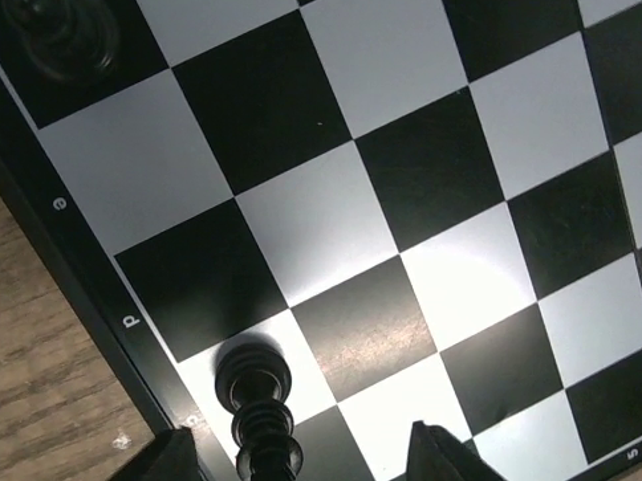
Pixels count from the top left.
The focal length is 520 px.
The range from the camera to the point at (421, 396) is 14.6 centimeters.
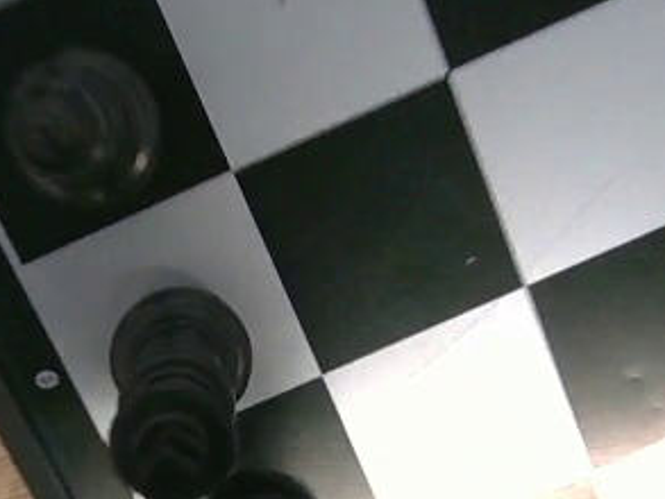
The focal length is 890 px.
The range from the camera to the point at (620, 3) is 12.6 centimeters.
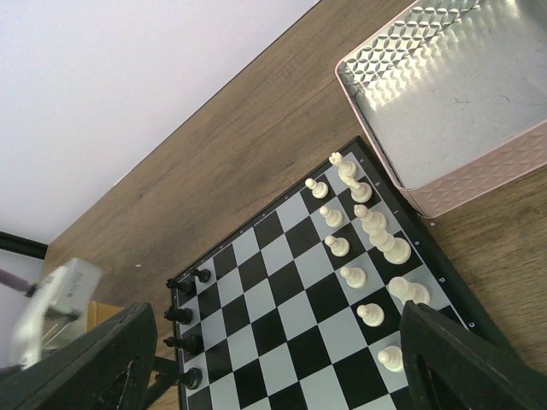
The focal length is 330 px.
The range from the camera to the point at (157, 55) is 53.2 centimeters.
